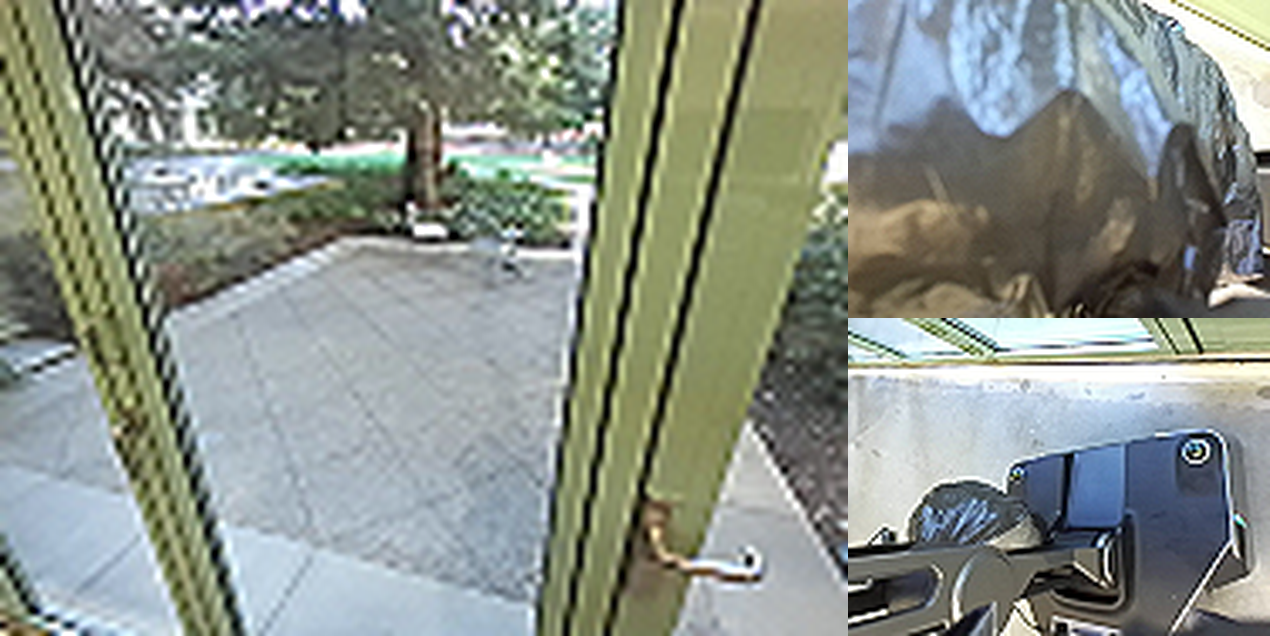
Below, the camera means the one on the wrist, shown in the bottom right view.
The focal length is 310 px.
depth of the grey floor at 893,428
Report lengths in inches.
79.1 in

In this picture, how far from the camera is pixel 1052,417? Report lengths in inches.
48.7 in

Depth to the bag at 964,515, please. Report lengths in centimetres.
61.8 cm

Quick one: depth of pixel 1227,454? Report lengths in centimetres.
63.3 cm

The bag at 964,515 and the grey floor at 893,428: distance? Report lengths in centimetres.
171.5 cm

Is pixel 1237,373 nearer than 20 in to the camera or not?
No

